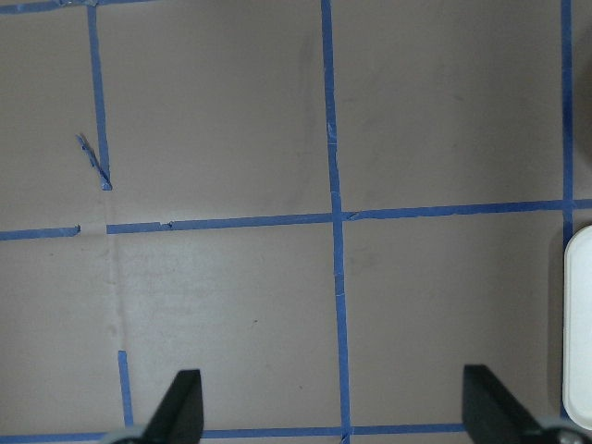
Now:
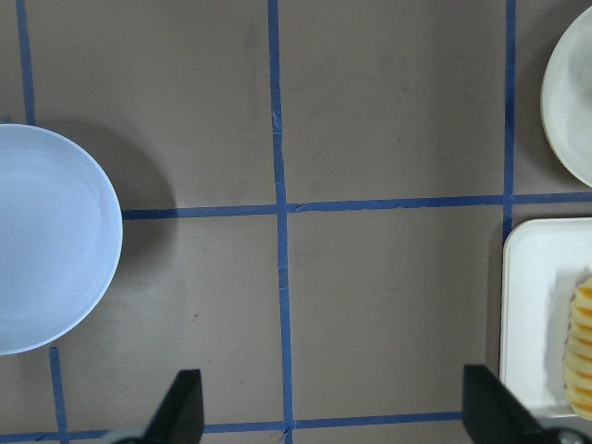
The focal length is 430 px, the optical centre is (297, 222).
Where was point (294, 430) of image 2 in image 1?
[352, 436]
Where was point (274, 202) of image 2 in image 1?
[329, 210]
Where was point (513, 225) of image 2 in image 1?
[574, 230]
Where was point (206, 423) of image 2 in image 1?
[265, 426]
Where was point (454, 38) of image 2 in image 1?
[508, 44]
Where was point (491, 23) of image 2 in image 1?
[546, 28]
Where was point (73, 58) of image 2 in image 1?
[140, 79]
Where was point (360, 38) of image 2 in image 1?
[413, 48]
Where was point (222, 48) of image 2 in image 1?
[279, 64]
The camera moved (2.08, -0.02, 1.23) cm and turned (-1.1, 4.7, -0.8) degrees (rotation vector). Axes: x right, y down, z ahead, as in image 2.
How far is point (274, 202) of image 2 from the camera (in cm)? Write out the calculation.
Same point in image 1: (329, 210)
Lens distortion: small
Without the rotation = (329, 210) rotated by (1.1, -4.7, 0.8) degrees = (294, 202)
Disparity in x = 294 - 274 = 20 px
Pixels from centre = 294 - 297 = -3 px
Depth = (focal length * move right - pixels from centre * move ahead) / disparity = (430 * 2.08 - (-3) * 1.23) / 20 = (894.4 - (-3.69)) / 20 = 898.09 / 20 = 44.9 cm
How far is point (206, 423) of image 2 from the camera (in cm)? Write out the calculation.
Same point in image 1: (265, 426)
Lens distortion: small
Without the rotation = (265, 426) rotated by (1.1, -4.7, 0.8) degrees = (227, 417)
Disparity in x = 227 - 206 = 21 px
Pixels from centre = 227 - 297 = -70 px
Depth = (focal length * move right - pixels from centre * move ahead) / disparity = (430 * 2.08 - (-70) * 1.23) / 21 = (894.4 - (-86.1)) / 21 = 980.5 / 21 = 46.7 cm
